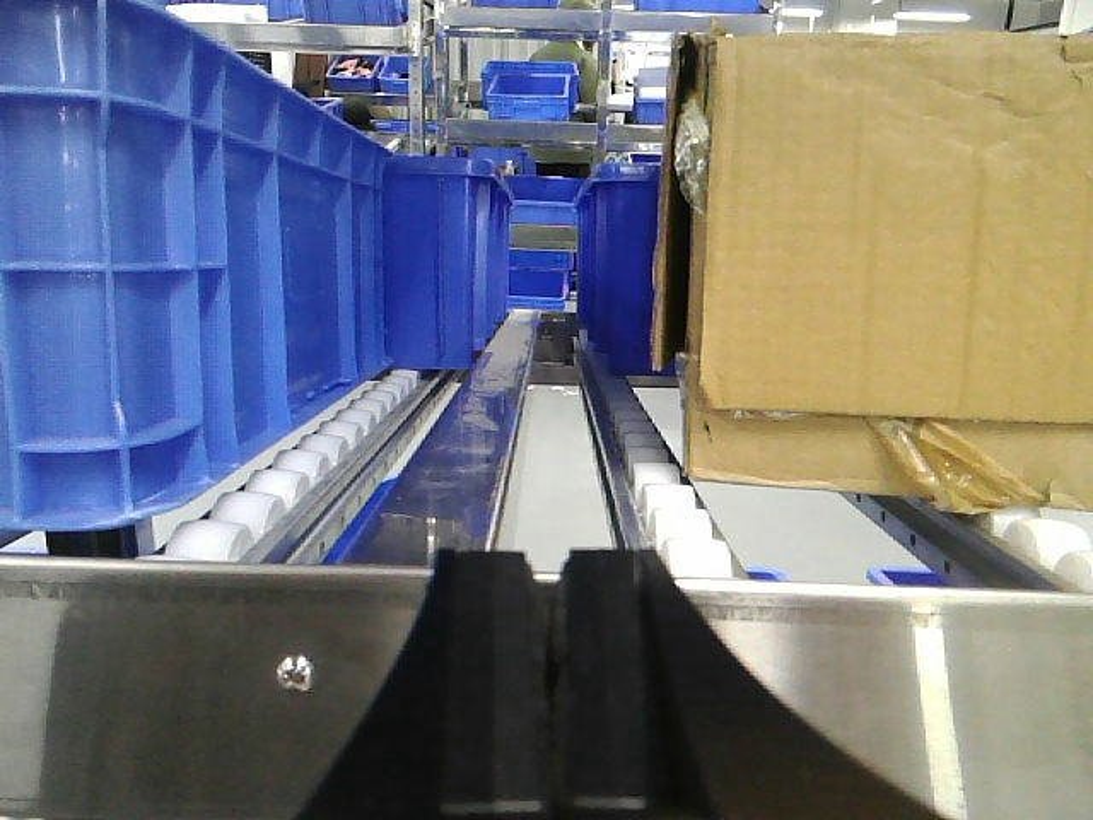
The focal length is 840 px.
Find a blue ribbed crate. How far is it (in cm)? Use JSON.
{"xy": [173, 258], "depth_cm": 28.2}
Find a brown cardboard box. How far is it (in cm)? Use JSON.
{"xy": [880, 240], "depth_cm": 34.2}
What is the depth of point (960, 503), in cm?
35.4
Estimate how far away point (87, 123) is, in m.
0.245
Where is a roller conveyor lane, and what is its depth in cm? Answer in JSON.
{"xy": [660, 496], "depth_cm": 37.9}
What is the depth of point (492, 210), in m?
0.791
